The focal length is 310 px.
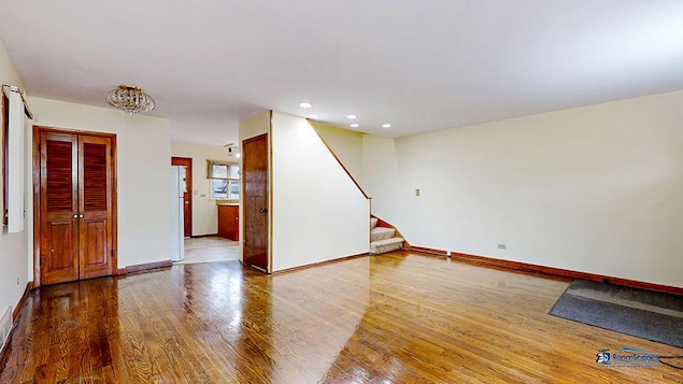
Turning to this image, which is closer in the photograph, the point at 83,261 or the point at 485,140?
the point at 83,261

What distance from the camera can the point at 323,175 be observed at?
527 cm

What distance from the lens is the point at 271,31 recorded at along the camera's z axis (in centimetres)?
232

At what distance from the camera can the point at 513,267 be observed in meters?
5.07

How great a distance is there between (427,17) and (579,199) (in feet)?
12.7

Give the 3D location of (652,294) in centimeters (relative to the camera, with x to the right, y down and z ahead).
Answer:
(372, 122, 374)

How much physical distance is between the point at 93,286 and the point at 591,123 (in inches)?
274

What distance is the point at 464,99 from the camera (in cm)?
401

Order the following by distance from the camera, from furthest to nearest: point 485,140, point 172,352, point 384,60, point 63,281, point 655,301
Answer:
point 485,140 > point 63,281 > point 655,301 > point 384,60 > point 172,352

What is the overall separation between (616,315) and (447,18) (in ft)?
10.7

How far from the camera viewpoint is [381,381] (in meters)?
2.00

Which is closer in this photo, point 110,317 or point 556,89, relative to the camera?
point 110,317

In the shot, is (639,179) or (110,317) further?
(639,179)

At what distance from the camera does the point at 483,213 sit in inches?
216

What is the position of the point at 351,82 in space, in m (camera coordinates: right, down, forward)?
(0.10, -1.18, 3.38)

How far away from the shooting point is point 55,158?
409 centimetres

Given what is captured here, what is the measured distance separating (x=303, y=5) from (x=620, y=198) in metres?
4.65

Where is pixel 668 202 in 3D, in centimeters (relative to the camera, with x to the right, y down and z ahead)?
(400, 13, 383)

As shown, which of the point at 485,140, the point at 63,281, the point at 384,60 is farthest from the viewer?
the point at 485,140

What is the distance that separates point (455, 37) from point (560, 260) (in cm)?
393

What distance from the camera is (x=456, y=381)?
2.00 metres

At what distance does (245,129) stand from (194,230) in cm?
424

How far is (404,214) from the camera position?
6.63 metres
